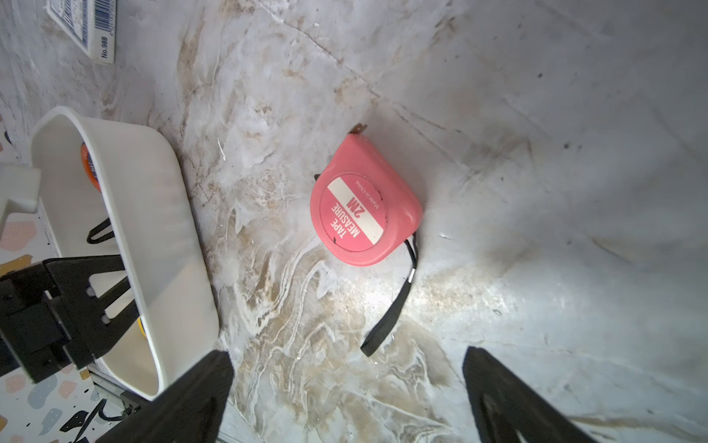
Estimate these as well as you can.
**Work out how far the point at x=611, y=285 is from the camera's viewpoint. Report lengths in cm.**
It's roughly 10.8 cm from the lens.

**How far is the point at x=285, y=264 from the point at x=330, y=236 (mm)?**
~71 mm

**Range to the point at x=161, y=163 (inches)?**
Somewhere near 8.6 in.

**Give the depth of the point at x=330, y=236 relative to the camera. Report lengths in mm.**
It's about 147 mm away.

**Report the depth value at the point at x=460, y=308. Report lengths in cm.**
About 14.1 cm from the camera.

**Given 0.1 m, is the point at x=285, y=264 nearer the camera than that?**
nope

